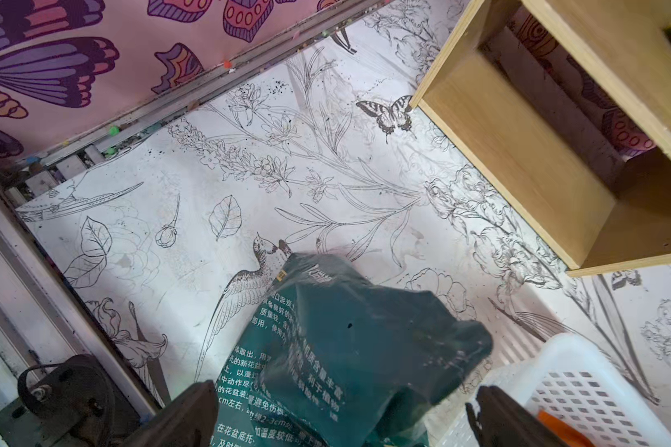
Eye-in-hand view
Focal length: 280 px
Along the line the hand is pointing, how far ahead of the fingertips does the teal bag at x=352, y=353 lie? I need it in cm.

2.2 cm.

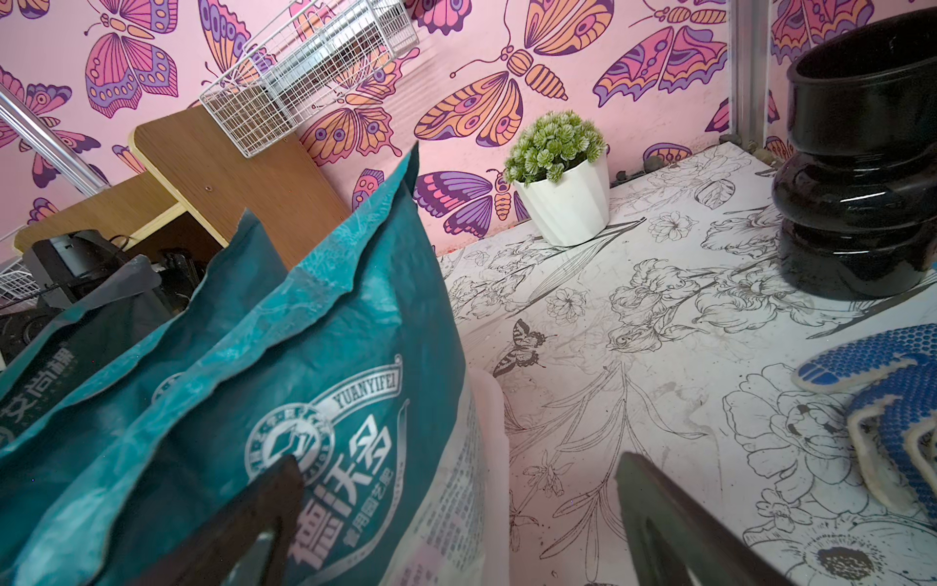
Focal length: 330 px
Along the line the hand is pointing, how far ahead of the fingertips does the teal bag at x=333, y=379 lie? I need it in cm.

1.3 cm.

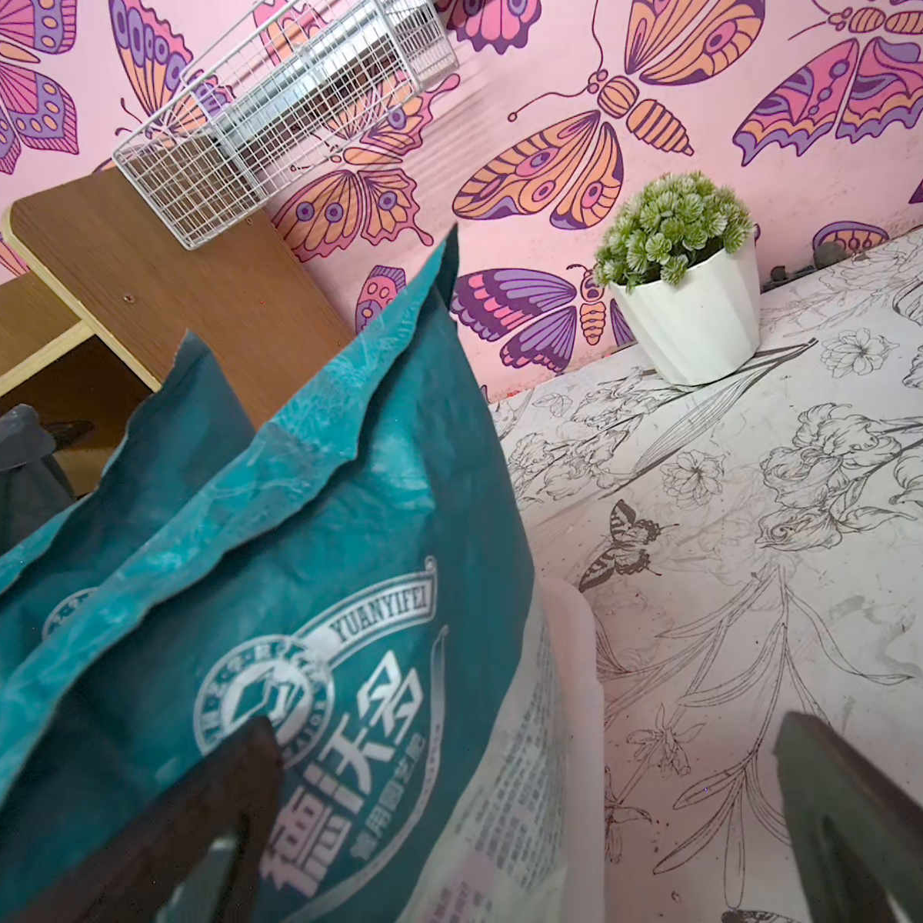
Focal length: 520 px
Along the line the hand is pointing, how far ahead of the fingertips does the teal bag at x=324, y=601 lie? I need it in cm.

1.9 cm.

